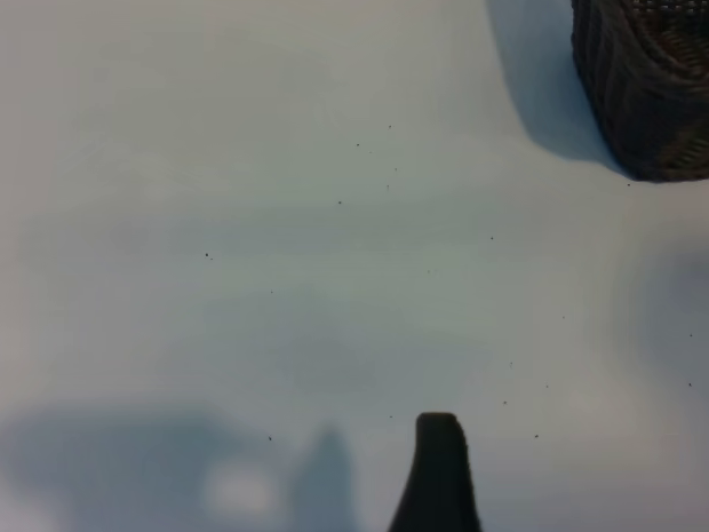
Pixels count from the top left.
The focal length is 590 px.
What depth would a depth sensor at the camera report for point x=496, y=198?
309 mm
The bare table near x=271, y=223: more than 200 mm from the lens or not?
Yes
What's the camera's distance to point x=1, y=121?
314 mm
